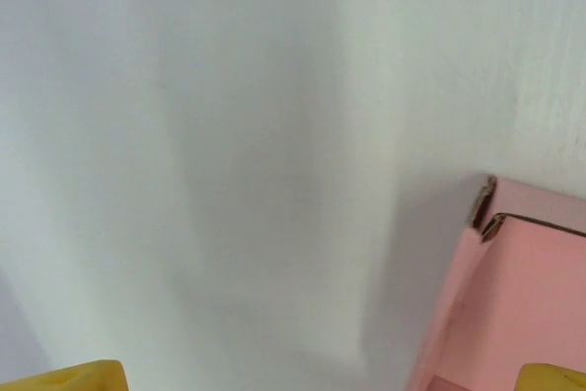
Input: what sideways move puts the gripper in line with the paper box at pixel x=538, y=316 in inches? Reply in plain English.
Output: About 3.3 inches right, I think.
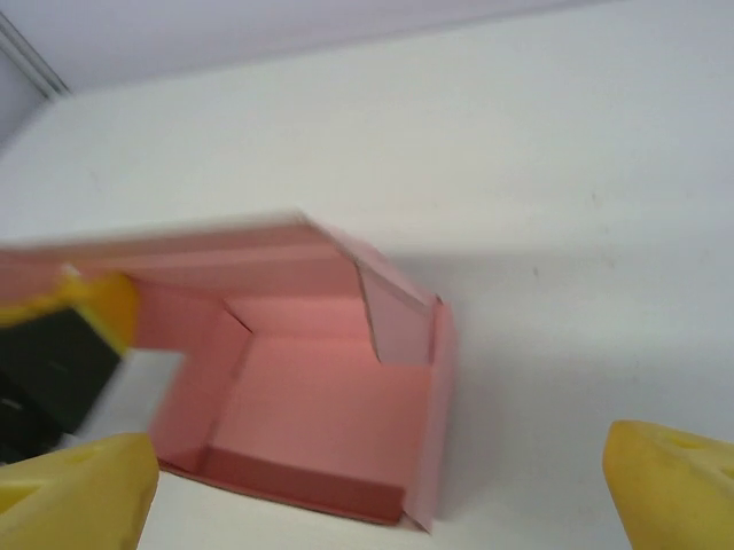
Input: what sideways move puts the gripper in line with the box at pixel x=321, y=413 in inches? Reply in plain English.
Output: About 1.2 inches left, I think.
